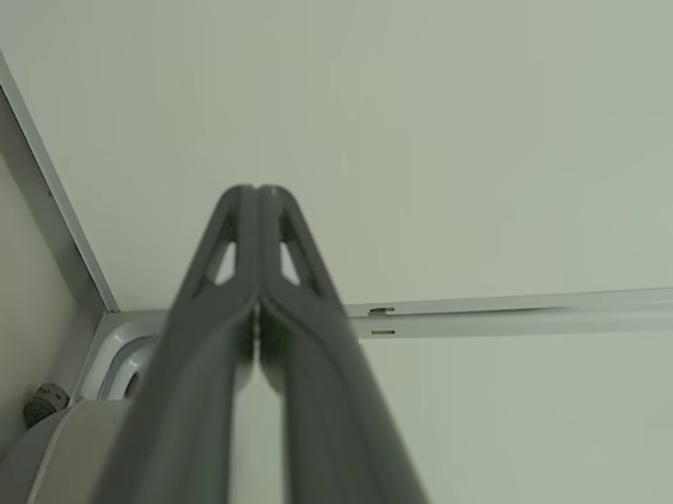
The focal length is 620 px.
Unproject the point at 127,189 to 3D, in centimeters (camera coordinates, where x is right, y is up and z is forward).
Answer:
(-27.3, 8.1, 78.6)

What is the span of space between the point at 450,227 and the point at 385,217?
8.2 centimetres

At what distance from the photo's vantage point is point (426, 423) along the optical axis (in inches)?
44.19

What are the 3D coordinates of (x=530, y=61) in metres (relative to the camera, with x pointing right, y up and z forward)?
(0.201, 0.199, 0.659)

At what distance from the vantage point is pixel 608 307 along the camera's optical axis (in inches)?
36.69

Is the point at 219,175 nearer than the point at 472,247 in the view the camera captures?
Yes

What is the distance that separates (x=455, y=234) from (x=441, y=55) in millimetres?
258

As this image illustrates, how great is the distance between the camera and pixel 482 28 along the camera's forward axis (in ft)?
2.082

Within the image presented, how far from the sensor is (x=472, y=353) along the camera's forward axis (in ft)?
3.280

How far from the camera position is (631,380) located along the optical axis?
3.360ft

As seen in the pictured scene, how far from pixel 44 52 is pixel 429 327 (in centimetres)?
65.5

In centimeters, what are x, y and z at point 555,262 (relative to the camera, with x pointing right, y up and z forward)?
(28.2, -1.0, 86.4)

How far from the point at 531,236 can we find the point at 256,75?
407mm

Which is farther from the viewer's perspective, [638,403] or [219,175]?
[638,403]

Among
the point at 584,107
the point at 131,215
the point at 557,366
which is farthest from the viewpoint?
the point at 557,366

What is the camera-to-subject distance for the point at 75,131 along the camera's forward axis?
0.722 m

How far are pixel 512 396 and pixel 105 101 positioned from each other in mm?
771

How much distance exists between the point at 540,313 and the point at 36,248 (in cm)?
73.2

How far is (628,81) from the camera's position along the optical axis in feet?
2.207

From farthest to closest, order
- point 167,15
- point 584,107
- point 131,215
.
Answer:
point 131,215 > point 584,107 > point 167,15

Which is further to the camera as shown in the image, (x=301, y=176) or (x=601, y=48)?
(x=301, y=176)

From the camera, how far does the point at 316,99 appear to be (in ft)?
2.281

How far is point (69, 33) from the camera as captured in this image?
2.072ft
